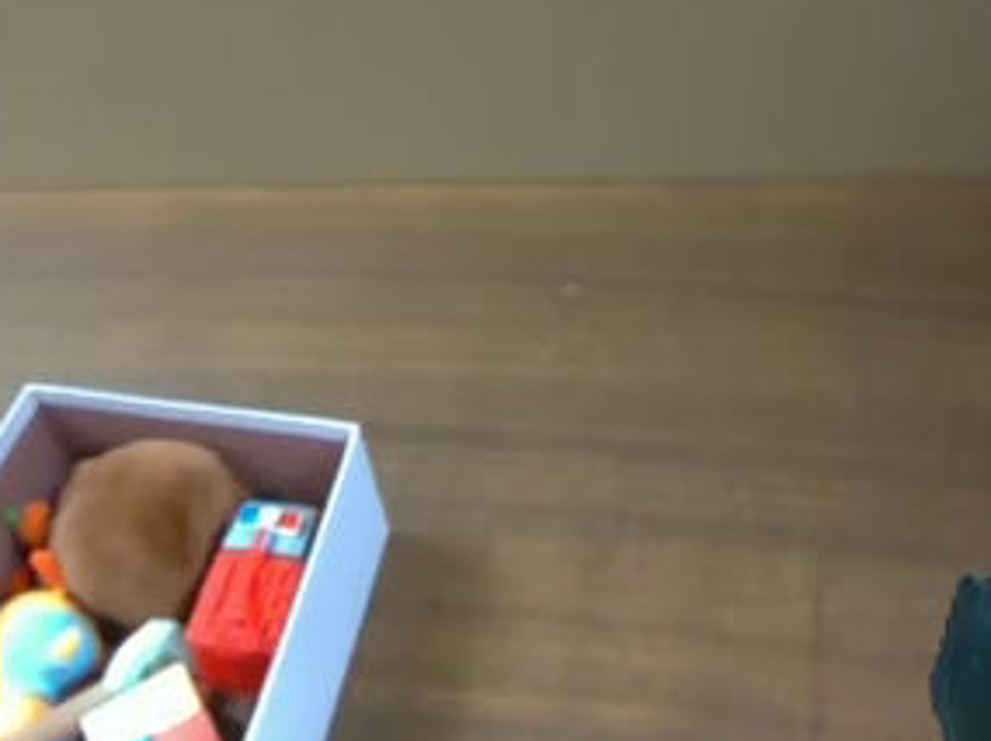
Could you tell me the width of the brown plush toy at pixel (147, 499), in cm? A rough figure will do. 8
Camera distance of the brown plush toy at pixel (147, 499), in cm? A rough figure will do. 54
